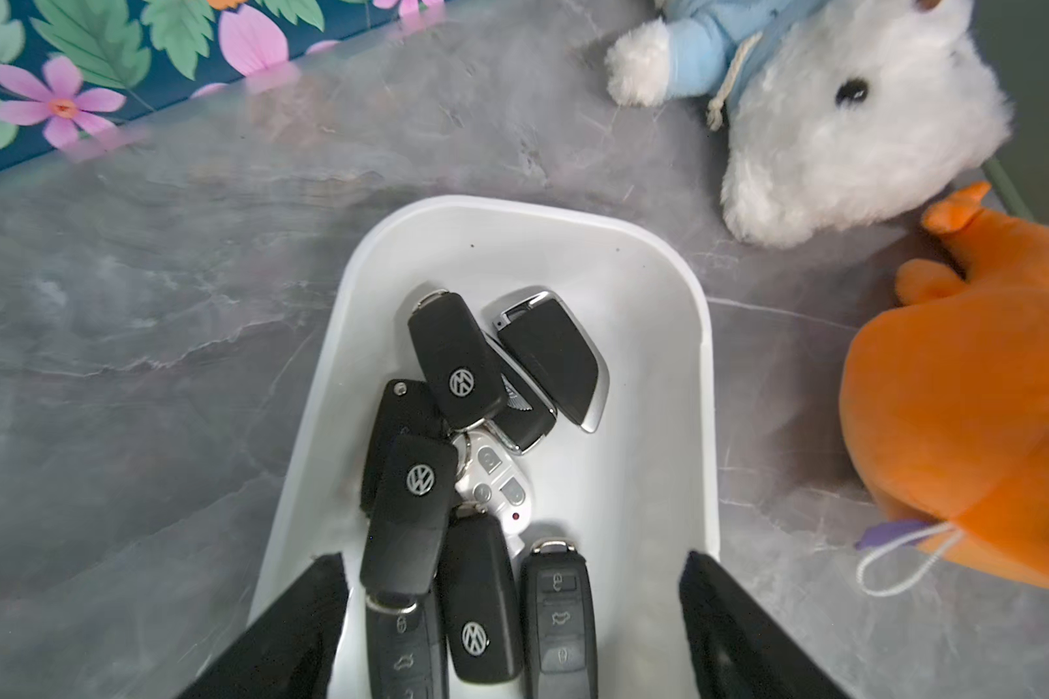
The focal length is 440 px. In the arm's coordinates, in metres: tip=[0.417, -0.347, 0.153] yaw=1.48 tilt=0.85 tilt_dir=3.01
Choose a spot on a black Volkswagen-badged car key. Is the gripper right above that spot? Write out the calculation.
Black Volkswagen-badged car key: at (475, 566)
Going straight down, the gripper lands at: (511, 541)
Gap right in the picture ≈ -0.016 m
Gap up in the picture ≈ -0.009 m
Picture right, in the arm's axes = (cos(yaw), sin(yaw)) = (cos(1.48), sin(1.48)) = (0.091, 0.996)
Picture up, in the arm's axes = (-sin(yaw), cos(yaw)) = (-0.996, 0.091)
Move = gap right × picture right + gap up × picture up = -0.016 × (0.091, 0.996) + (-0.009) × (-0.996, 0.091) = (0.008, -0.017) m
New position = tip + move = (0.417, -0.347) + (0.008, -0.017) = (0.425, -0.364) m
Length of the move = √(0.008² + (-0.017)²) = 0.019 m
Lined up (within 0.02 m)? 0.019 < 0.02, so yes
